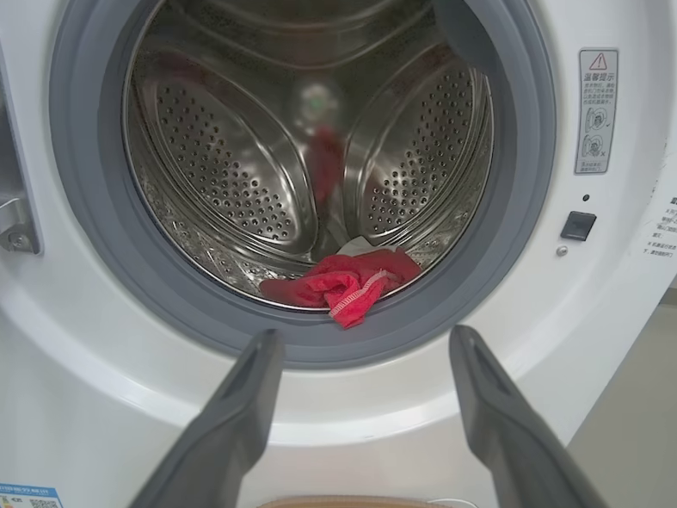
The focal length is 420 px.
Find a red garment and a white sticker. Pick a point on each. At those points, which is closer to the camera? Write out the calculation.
Red garment: at (348, 281), depth ≈ 42.3 cm
White sticker: at (596, 58), depth ≈ 26.5 cm
Compare the depths: 26.5 < 42.3
Closer: white sticker
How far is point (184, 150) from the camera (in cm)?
62.5
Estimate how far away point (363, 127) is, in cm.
60.8
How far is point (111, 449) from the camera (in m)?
0.394
